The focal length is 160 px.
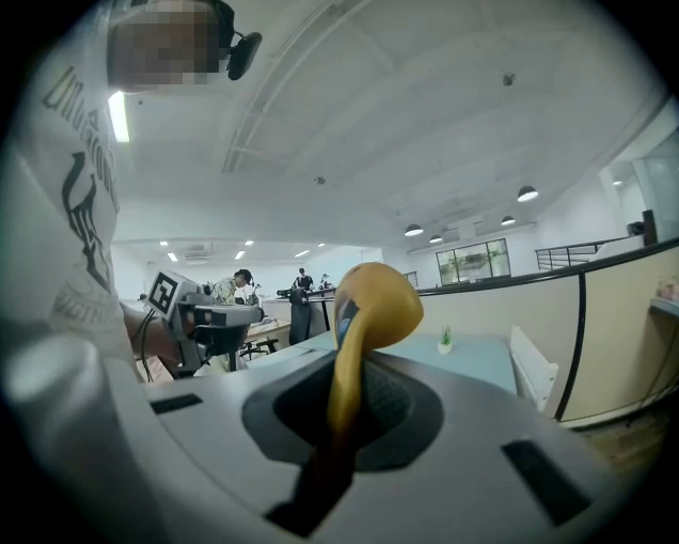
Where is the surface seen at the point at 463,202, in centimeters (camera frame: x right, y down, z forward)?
(417.0, -234.4, 428.2)

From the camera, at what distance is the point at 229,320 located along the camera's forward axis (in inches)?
8.88

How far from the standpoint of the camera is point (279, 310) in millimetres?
2209

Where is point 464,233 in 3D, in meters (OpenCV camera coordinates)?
(4.603, -1.413, 4.864)

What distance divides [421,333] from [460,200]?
549.2 centimetres

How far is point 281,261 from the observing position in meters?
6.341

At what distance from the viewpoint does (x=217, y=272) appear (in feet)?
17.598

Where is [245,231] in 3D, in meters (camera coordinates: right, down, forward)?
(-1.712, -0.727, 2.632)

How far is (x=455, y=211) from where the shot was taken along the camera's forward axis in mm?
4801

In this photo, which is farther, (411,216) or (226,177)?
(411,216)

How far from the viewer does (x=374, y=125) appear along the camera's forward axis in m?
2.086

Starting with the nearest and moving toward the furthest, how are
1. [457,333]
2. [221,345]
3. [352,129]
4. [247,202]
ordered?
[221,345] < [457,333] < [352,129] < [247,202]

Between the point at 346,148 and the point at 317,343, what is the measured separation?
3226mm

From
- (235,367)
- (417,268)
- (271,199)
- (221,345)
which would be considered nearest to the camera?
(221,345)

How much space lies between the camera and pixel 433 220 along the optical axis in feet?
17.876

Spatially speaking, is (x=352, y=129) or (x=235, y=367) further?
(x=352, y=129)

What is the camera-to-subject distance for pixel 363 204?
4617mm

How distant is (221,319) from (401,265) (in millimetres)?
6785

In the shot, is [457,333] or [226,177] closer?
[457,333]

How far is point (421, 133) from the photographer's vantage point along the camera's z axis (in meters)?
2.186

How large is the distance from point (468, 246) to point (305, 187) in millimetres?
6375

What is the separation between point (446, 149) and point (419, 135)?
82.2cm

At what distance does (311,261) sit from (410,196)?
4738 millimetres
